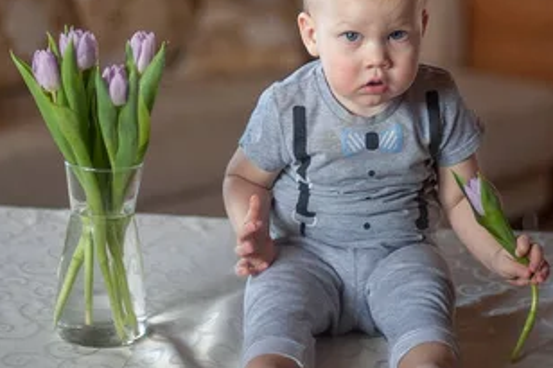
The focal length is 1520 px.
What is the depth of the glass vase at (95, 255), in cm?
155.4
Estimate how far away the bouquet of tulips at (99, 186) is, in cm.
155.7
